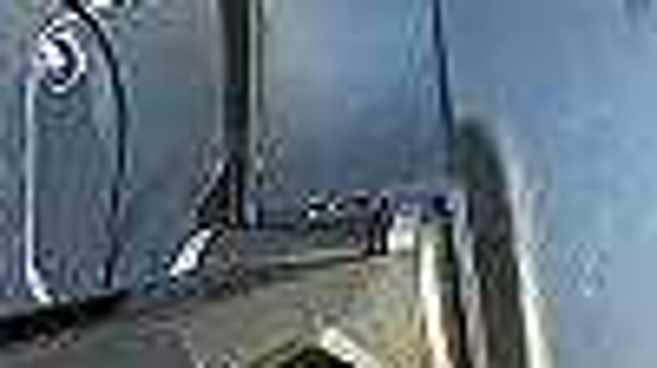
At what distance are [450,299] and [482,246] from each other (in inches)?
2.15

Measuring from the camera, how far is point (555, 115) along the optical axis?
377mm

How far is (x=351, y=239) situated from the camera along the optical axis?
348 millimetres

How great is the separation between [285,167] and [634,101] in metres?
0.267

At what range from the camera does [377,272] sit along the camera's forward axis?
11.58 inches

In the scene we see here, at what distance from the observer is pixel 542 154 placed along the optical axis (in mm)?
377

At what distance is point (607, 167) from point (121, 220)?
0.408 metres

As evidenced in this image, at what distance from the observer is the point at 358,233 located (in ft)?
1.144

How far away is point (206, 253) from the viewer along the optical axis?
1.244ft

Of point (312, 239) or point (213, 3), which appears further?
point (213, 3)

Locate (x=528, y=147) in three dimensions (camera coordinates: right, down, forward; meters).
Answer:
(0.136, -0.024, 0.381)

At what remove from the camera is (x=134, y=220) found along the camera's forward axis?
1.724ft

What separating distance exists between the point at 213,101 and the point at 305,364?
0.295 metres

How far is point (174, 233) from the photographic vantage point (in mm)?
506

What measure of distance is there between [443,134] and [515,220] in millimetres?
87

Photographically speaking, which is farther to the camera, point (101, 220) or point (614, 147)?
point (101, 220)

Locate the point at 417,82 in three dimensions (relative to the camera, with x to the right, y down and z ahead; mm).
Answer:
(70, -80, 448)

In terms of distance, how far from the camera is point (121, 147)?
538 millimetres

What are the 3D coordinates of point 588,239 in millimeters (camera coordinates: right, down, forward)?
(167, 36, 360)

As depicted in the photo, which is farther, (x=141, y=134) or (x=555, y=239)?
(x=141, y=134)

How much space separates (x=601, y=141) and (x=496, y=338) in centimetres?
14.7
